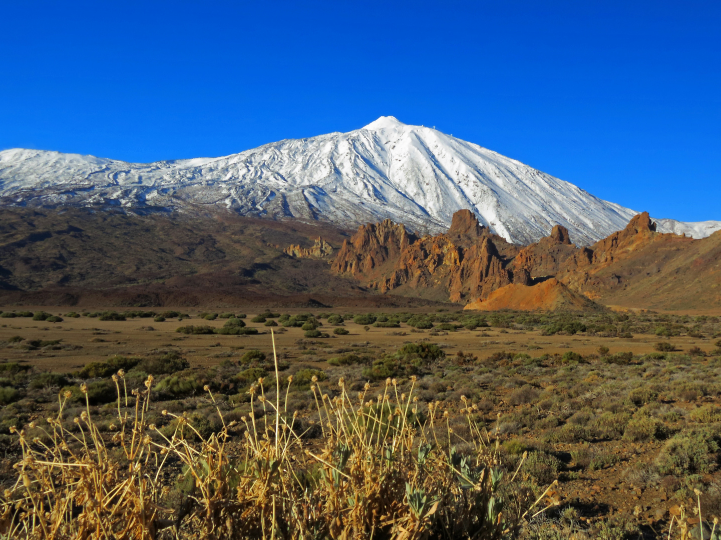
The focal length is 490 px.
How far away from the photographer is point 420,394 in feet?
37.2

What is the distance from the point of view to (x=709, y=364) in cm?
1589

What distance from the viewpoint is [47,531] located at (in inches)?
65.1

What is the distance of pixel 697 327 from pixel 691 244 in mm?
47992

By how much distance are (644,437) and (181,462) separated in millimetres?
6603

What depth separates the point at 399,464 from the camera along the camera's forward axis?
2.12 m

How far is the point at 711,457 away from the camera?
221 inches

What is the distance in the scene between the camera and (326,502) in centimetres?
200

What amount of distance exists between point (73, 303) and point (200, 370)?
67873 millimetres

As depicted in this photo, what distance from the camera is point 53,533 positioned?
1565 mm

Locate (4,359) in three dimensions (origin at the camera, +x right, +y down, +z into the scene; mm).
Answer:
(-13343, 3370, 18919)

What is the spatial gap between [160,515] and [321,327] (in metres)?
40.4

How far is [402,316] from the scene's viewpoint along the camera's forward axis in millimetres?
59636

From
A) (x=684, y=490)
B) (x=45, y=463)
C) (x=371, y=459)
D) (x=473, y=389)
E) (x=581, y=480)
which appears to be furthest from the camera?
(x=473, y=389)

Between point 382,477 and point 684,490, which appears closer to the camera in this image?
point 382,477

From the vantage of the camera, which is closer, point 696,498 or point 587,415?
point 696,498

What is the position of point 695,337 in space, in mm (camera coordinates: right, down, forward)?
(21250, 4282, 29948)

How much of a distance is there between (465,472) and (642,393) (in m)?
9.57

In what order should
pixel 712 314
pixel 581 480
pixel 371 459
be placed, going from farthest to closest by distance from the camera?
pixel 712 314
pixel 581 480
pixel 371 459

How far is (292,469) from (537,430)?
23.0 ft

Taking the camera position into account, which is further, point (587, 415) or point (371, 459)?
point (587, 415)

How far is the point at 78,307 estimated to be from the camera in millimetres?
69991

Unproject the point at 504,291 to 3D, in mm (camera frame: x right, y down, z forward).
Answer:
(21687, 3298, 72048)
